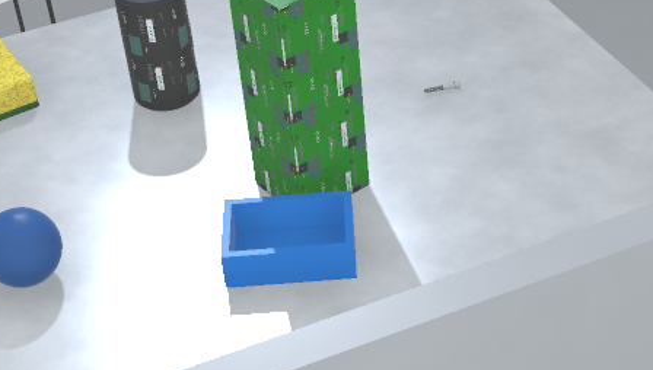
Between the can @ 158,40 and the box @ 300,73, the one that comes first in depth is the box.
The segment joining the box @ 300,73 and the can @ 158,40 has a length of 0.23 metres.
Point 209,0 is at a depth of 1.50 metres.
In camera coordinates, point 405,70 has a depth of 1.36 metres.
